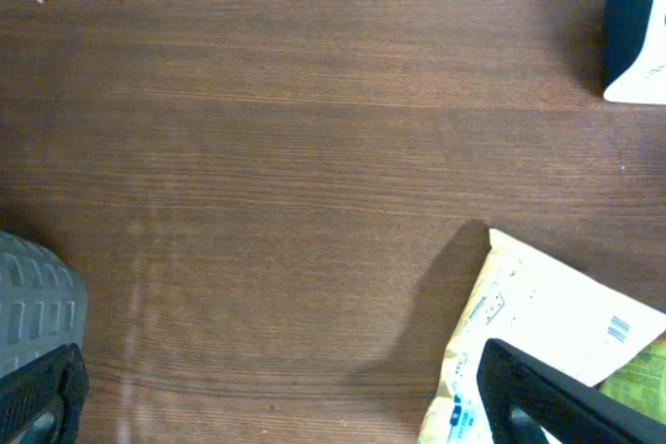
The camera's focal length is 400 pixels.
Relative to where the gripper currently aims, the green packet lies 259 millimeters right and 160 millimeters down.
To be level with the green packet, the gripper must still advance 135 millimeters.
